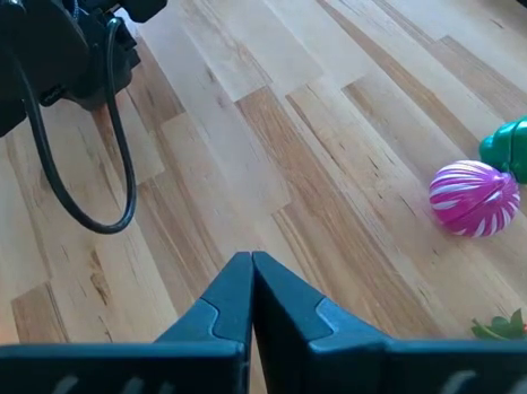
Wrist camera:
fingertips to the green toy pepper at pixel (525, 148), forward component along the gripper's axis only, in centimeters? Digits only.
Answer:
15.4
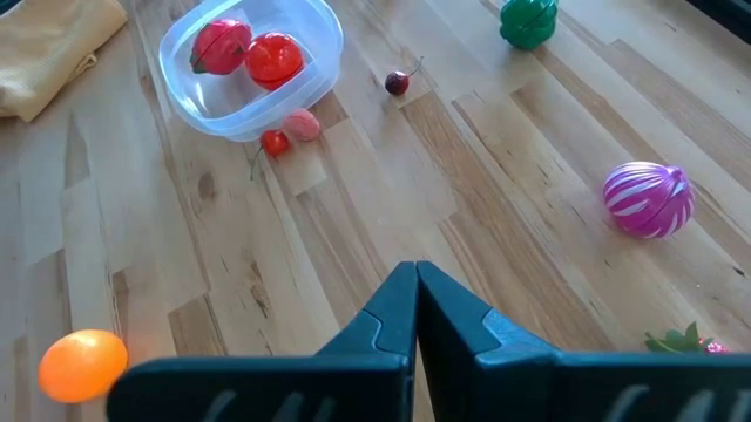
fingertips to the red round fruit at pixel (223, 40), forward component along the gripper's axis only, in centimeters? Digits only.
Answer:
32.7
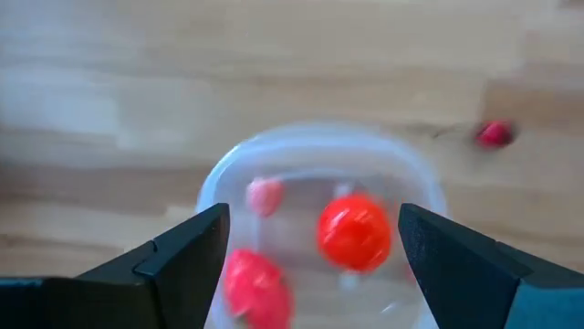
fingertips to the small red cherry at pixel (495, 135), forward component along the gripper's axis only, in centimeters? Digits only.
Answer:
12.8
